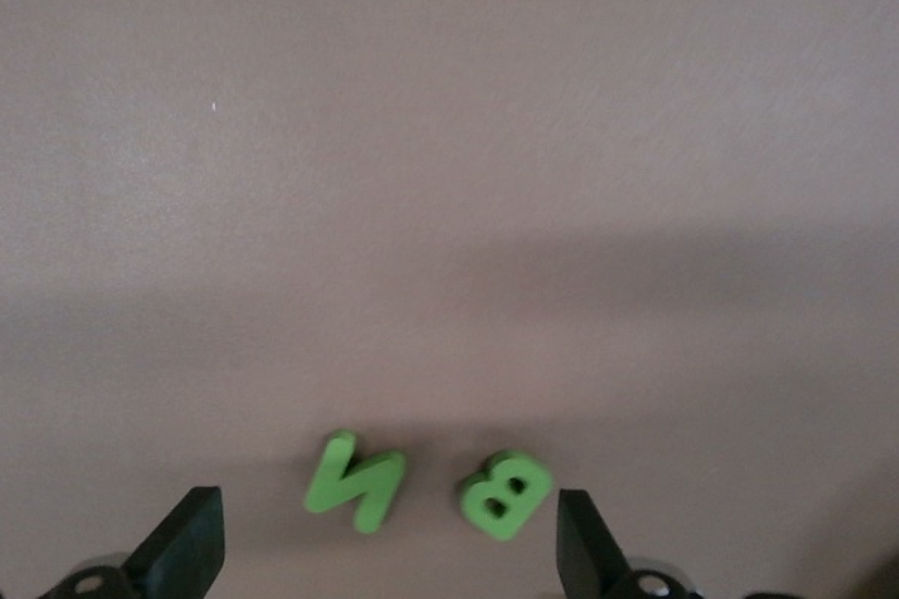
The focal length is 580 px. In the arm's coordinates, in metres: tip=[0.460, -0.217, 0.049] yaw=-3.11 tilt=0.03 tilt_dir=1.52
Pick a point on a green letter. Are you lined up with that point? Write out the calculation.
Green letter: at (372, 480)
Where the gripper would land: (399, 449)
Gap right in the picture ≈ -0.009 m
Gap up in the picture ≈ -0.010 m
Picture right, in the arm's axes = (cos(yaw), sin(yaw)) = (cos(-3.11), sin(-3.11)) = (-1.000, -0.032)
Picture up, in the arm's axes = (-sin(yaw), cos(yaw)) = (0.032, -1.000)
Move = gap right · picture right + gap up · picture up = -0.009 · (-1.000, -0.032) + (-0.010) · (0.032, -1.000) = (0.009, 0.010) m
Goal = tip + move = (0.460, -0.217) + (0.009, 0.010) = (0.469, -0.207) m
Distance to move = √(0.009² + 0.010²) = 0.013 m
Lined up (within 0.02 m)? 0.013 < 0.02, so yes
